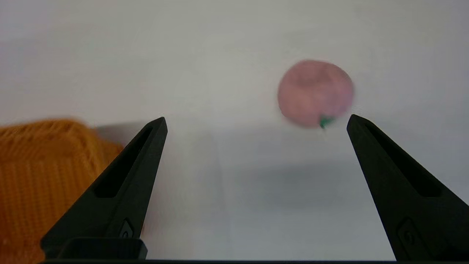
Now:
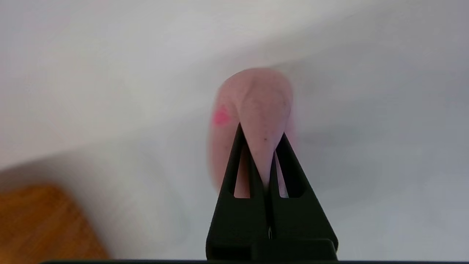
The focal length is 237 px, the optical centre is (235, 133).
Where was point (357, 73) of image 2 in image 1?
[367, 102]
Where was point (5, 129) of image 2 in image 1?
[83, 108]
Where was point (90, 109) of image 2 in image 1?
[154, 101]
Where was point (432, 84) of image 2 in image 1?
[427, 118]
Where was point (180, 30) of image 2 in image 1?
[238, 53]
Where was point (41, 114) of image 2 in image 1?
[115, 100]
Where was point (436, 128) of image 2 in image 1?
[431, 155]
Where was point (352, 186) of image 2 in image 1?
[359, 198]
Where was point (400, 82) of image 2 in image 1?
[401, 113]
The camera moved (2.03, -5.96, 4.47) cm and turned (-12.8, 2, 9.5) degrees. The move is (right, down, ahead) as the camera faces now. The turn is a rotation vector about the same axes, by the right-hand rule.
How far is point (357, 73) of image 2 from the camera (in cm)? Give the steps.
Same point in image 1: (367, 102)
Lens distortion: small
Without the rotation = (367, 102) rotated by (12.8, -2, -9.5) degrees = (353, 25)
Parallax in y = 25 − 73 = -48 px
Pixels from centre = 25 − 133 = -108 px
Depth = (focal length × move down − pixels from centre × move ahead) ÷ parallax = (237 × (-5.96) − (-108) × 4.47) ÷ (-48) = (-1412.52 − (-482.76)) ÷ (-48) = -929.76 ÷ (-48) = 19.4 cm
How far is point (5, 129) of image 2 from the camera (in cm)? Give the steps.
Same point in image 1: (83, 108)
Lens distortion: small
Without the rotation = (83, 108) rotated by (12.8, -2, -9.5) degrees = (58, 80)
Parallax in x = 58 − 5 = 53 px
Pixels from centre = 58 − 235 = -177 px
Depth = (focal length × move right − pixels from centre × move ahead) ÷ parallax = (237 × 2.03 − (-177) × 4.47) ÷ 53 = (481.11 − (-791.19)) ÷ 53 = 1272.3 ÷ 53 = 24.0 cm
